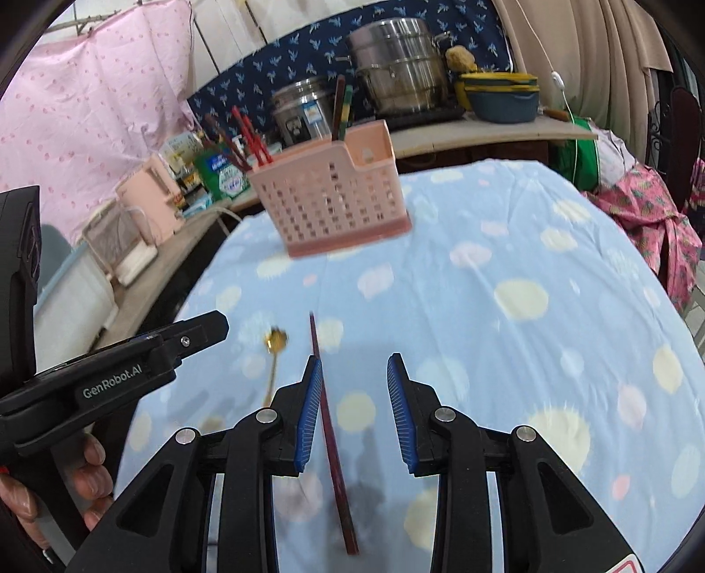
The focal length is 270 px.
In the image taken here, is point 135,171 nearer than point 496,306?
No

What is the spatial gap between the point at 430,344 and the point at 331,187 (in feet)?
0.708

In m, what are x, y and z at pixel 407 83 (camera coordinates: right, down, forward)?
(0.152, -0.607, 0.592)

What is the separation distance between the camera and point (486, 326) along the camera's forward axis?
0.714ft

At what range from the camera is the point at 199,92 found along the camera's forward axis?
870 millimetres

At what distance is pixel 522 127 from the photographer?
0.513 m

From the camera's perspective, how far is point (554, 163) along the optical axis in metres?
0.617

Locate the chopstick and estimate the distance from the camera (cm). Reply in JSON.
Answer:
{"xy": [328, 423], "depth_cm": 20.5}

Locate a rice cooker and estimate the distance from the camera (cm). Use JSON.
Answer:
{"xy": [304, 113], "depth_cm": 74.7}

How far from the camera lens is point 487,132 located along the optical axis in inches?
20.51

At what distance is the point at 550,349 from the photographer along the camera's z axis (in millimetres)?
179

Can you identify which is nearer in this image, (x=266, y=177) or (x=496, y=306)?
(x=496, y=306)

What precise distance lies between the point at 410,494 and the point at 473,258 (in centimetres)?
24.0

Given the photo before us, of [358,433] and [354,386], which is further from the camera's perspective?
[354,386]

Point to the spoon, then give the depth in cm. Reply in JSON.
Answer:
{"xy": [274, 349], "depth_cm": 27.7}

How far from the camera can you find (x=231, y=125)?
1038 mm

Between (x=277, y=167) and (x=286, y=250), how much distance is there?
150 millimetres

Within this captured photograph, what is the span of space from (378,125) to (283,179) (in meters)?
0.141

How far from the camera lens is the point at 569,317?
0.189 metres

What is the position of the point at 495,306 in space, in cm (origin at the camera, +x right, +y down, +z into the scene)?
(13.0, 1.0, 22.7)
